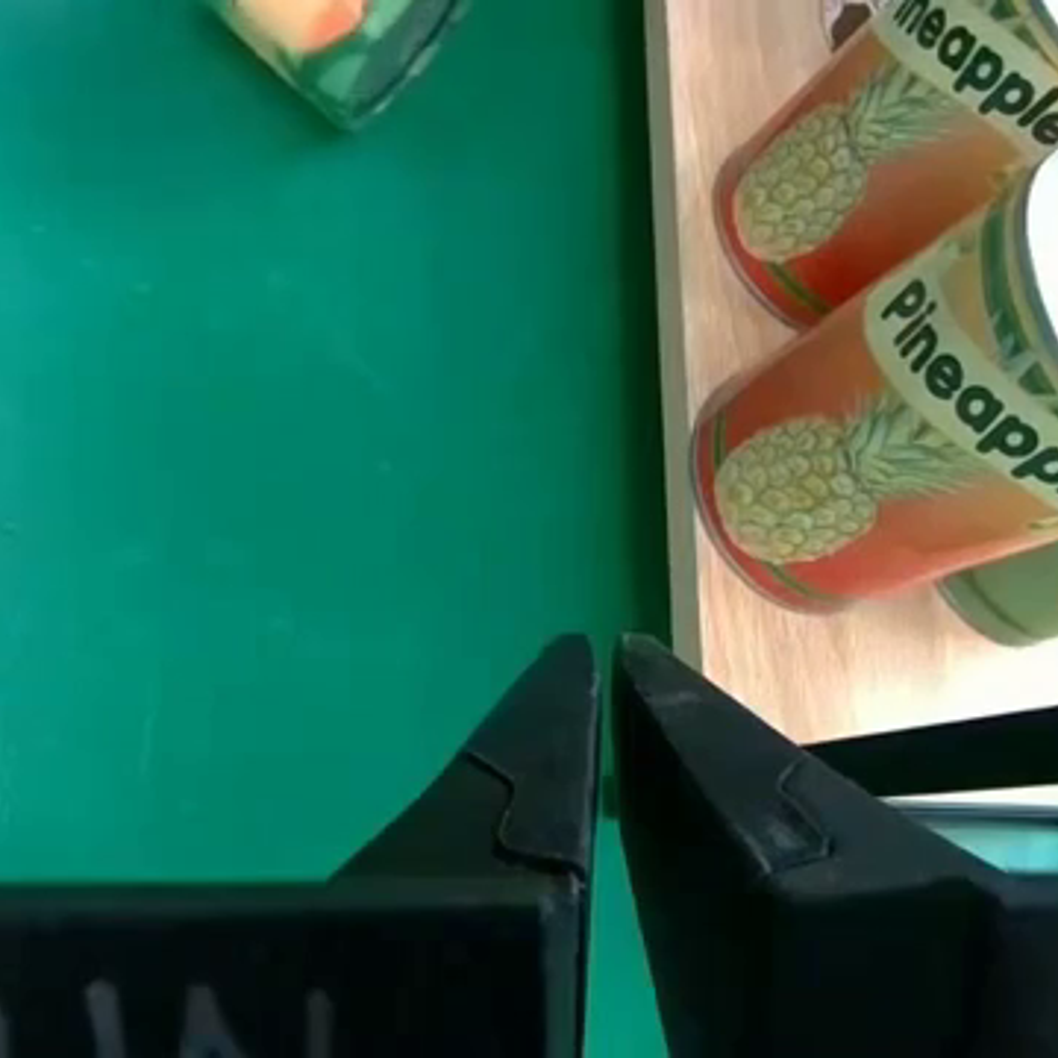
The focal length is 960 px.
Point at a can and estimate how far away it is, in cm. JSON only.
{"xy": [1038, 386], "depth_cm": 15.5}
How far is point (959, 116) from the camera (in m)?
0.198
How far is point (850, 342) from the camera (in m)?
0.186
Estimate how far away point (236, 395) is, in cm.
23.3
